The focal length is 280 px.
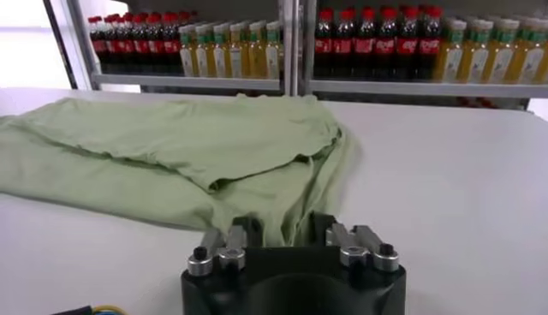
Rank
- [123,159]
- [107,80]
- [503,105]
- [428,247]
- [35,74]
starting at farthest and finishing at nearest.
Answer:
[35,74], [107,80], [503,105], [123,159], [428,247]

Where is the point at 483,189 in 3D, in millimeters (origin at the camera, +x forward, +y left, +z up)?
(285, -209, -29)

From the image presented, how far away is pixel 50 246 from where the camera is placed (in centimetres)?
23.8

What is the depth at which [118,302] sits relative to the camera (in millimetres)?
192

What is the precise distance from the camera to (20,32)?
81.51 inches

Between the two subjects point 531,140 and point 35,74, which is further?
point 35,74

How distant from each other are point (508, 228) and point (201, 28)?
115.2 cm

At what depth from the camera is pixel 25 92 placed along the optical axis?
0.687m

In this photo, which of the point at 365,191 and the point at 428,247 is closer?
the point at 428,247

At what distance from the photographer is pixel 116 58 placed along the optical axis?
4.066 ft

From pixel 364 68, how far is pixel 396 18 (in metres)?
0.197

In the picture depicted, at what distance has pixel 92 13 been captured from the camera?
1.876m

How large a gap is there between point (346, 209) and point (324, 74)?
2.942ft

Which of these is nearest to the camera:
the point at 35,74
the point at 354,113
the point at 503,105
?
the point at 354,113

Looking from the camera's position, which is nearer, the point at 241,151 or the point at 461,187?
the point at 461,187

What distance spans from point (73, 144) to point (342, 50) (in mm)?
889

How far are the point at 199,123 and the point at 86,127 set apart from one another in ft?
0.623

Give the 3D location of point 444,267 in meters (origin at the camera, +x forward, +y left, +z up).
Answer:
(0.203, -0.121, -0.077)

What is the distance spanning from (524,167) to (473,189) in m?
0.094

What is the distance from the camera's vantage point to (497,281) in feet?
0.629

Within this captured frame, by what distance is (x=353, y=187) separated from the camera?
0.295 m

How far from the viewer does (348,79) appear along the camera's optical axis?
104.6 centimetres

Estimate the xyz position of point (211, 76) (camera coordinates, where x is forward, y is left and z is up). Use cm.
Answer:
(116.8, 27.2, 34.7)
